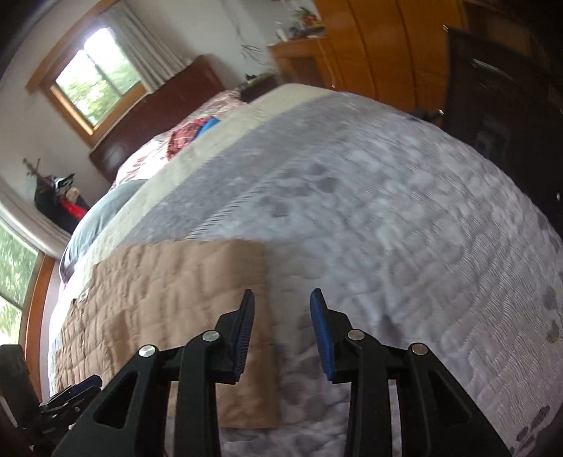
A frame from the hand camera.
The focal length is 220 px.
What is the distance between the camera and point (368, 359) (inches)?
About 2.4 in.
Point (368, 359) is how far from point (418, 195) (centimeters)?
About 17.1 cm.
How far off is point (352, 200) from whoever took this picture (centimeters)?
About 20.0 cm.
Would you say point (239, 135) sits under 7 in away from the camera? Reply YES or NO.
NO.
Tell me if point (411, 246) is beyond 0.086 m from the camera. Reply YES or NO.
YES.
